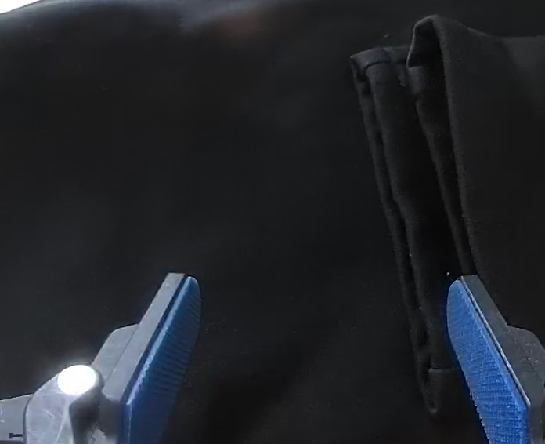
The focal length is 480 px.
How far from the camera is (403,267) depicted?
0.15m

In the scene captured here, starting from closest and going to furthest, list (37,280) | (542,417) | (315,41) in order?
(542,417), (37,280), (315,41)

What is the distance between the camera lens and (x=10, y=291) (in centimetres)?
15.5

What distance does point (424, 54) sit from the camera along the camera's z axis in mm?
151

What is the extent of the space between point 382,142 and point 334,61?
4.7 cm

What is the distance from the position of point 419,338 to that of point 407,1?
0.14 m

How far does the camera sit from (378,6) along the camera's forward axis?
0.642ft

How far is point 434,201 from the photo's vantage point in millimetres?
147

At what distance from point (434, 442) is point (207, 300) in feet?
0.28

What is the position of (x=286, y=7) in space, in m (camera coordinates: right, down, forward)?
(0.005, -0.094, 0.199)

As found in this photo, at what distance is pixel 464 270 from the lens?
0.446 feet

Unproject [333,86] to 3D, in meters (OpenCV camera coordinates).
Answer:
(0.024, -0.053, 0.183)

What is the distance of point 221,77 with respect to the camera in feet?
0.62

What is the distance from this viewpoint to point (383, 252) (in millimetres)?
159

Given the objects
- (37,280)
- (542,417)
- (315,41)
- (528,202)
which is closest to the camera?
(542,417)

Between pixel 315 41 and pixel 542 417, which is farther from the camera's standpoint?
pixel 315 41

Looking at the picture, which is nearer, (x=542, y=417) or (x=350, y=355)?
(x=542, y=417)

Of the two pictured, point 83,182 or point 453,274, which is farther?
point 83,182

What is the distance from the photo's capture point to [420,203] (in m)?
0.15

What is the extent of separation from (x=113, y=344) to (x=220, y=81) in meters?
0.13

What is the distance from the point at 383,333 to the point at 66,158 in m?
0.13

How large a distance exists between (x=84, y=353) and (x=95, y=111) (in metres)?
0.09

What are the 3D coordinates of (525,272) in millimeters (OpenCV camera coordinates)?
(74, 17, 129)
